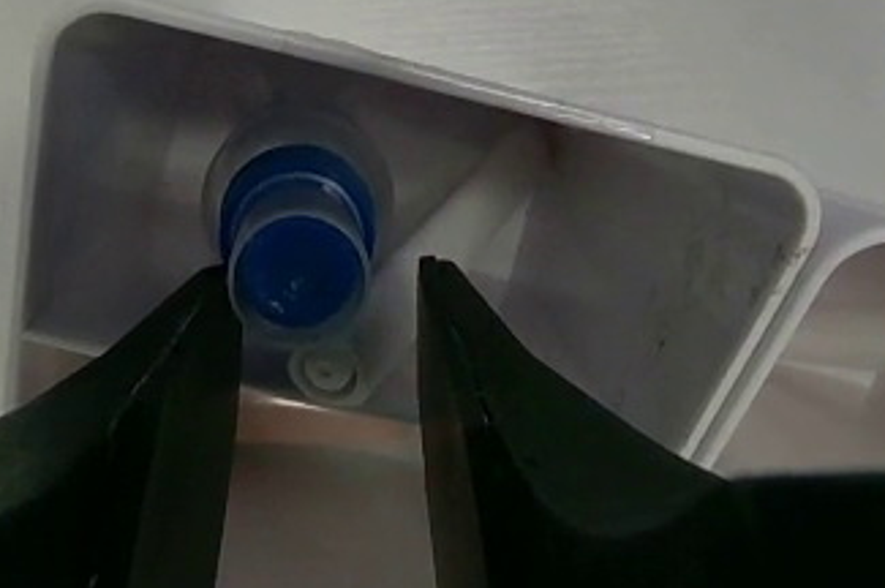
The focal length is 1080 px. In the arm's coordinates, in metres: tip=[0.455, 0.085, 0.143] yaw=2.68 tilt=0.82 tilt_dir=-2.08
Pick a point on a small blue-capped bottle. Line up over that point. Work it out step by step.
Small blue-capped bottle: pixel (295, 191)
Where the gripper would land: (327, 285)
Gap right in the image ≈ -0.004 m
Gap up in the image ≈ 0.015 m
Image right, in the arm's axes = (cos(yaw), sin(yaw)) = (cos(2.68), sin(2.68)) = (-0.895, 0.445)
Image up, in the arm's axes = (-sin(yaw), cos(yaw)) = (-0.445, -0.895)
Move = gap right × image right + gap up × image up = -0.004 × (-0.895, 0.445) + 0.015 × (-0.445, -0.895) = (-0.003, -0.015) m
Goal = tip + move = (0.455, 0.085) + (-0.003, -0.015) = (0.452, 0.070) m
Distance to move = √((-0.003)² + (-0.015)²) = 0.015 m
Lined up to begin with (within 0.02 m)? 0.015 < 0.02, so yes
